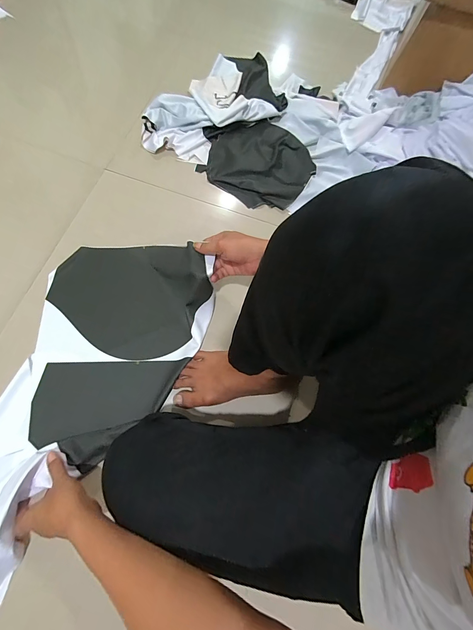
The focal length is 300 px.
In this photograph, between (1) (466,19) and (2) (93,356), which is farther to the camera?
(1) (466,19)

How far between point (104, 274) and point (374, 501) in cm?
58.8

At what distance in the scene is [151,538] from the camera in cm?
40.0

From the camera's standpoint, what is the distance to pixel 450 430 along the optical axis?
0.284 meters

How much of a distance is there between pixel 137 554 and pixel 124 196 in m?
0.668

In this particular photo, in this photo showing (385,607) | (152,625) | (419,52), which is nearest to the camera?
(152,625)

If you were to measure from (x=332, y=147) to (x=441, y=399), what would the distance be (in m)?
0.714

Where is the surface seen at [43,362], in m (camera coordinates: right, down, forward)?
(-0.389, 0.089, 0.570)

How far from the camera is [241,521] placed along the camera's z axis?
390mm

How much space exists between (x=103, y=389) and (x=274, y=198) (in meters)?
0.587

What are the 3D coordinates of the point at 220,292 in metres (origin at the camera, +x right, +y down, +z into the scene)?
(-0.043, -0.057, 0.657)

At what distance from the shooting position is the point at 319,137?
2.513 feet

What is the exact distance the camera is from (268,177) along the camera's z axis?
0.734 m

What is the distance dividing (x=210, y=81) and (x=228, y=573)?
42.41 inches

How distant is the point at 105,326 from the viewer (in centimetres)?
61.1

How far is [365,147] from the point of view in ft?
2.516

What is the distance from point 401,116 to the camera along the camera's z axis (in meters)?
0.757

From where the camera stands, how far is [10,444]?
52.9 centimetres

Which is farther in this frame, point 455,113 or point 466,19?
point 455,113

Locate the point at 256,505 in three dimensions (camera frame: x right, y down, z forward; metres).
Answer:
(0.017, 0.219, 0.387)

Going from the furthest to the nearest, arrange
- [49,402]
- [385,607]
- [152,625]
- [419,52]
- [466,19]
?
[419,52]
[466,19]
[49,402]
[385,607]
[152,625]

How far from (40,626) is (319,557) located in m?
0.448

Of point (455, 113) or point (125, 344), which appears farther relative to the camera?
point (455, 113)
